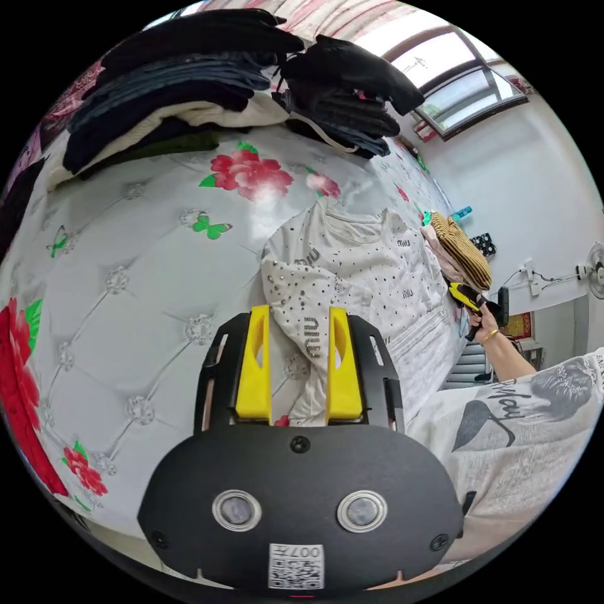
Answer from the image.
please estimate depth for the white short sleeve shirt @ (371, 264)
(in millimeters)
366 mm
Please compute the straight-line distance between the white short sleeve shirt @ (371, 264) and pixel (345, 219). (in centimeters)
11.3 cm
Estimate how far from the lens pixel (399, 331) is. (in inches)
15.1 in
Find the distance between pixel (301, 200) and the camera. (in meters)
0.333 m
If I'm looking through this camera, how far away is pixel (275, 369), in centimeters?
24.0 cm
